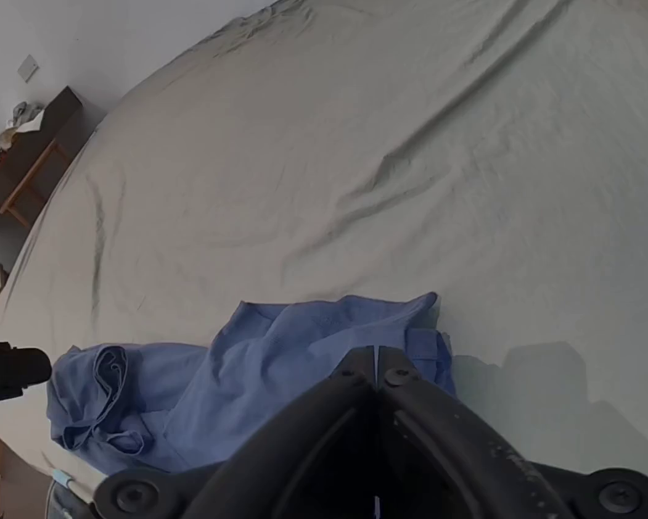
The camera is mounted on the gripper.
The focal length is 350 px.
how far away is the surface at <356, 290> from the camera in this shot 28.5cm
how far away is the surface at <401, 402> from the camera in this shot 7.9cm
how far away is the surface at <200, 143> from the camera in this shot 59.5cm
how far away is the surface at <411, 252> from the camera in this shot 27.9cm
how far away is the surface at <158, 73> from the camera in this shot 130.3cm
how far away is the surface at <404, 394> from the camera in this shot 8.1cm
